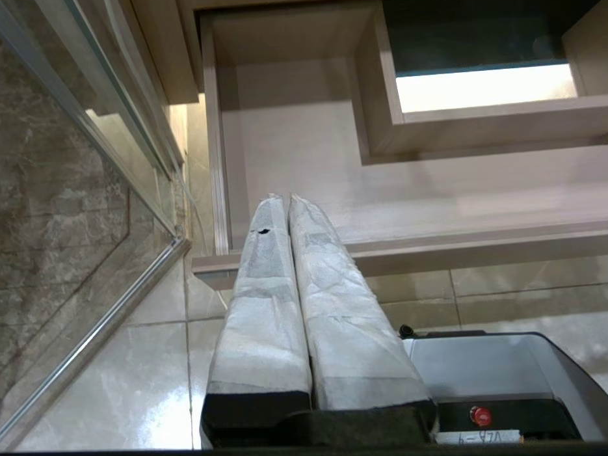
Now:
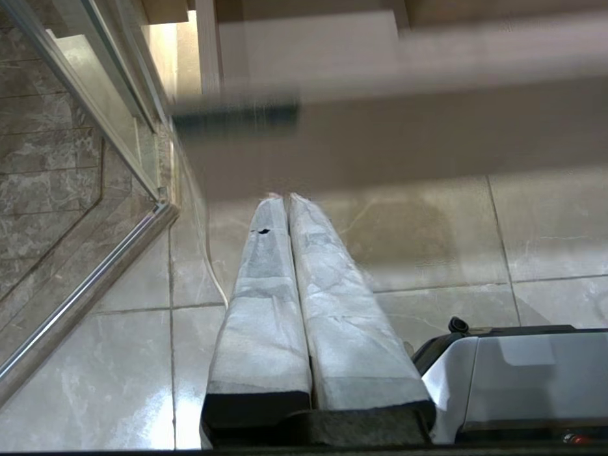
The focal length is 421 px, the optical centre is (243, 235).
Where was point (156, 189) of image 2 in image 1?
[173, 227]
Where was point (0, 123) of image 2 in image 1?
[44, 172]
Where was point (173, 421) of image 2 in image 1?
[190, 409]
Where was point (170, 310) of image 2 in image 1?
[186, 323]
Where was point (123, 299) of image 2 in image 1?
[148, 314]
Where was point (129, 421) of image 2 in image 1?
[155, 410]
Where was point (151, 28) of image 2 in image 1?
[170, 107]
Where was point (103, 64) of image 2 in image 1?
[139, 144]
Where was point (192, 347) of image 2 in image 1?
[204, 351]
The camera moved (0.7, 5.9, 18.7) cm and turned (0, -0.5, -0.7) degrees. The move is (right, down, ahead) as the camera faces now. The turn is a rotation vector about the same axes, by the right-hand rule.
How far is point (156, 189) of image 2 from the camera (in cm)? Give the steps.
Same point in image 1: (173, 227)
Lens distortion: small
Corrected for the turn = (173, 227) rotated by (0, 0.5, 0.7) degrees = (177, 226)
Disparity in y = 226 − 189 = 37 px
Pixels from centre = 226 − 235 = -9 px
Depth = (focal length × move down − pixels from centre × move ahead) ÷ disparity = (421 × 5.9 − (-9) × 18.7) ÷ 37 = (2483.9 − (-168.3)) ÷ 37 = 2652.2 ÷ 37 = 71.7 cm
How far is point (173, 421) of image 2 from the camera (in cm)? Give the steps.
Same point in image 1: (190, 409)
Lens distortion: small
Corrected for the turn = (190, 409) rotated by (0, 0.5, 0.7) degrees = (192, 408)
Disparity in x = 192 − 173 = 19 px
Pixels from centre = 192 − 243 = -51 px
Depth = (focal length × move right − pixels from centre × move ahead) ÷ disparity = (421 × 0.7 − (-51) × 18.7) ÷ 19 = (294.7 − (-953.7)) ÷ 19 = 1248.4 ÷ 19 = 65.7 cm
